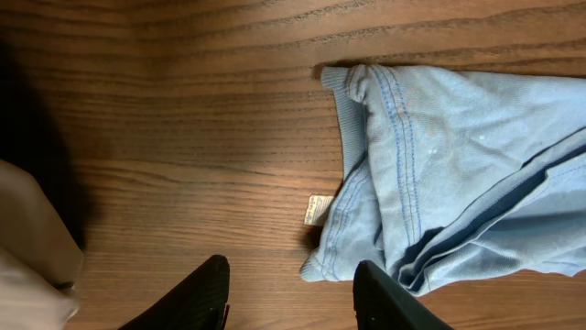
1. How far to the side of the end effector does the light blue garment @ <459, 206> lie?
Right 4.8 in
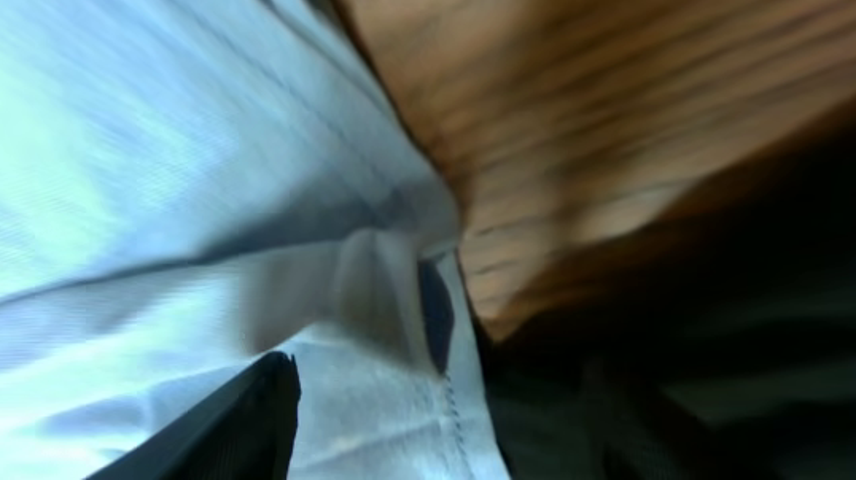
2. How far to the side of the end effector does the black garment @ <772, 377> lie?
Right 2.5 in
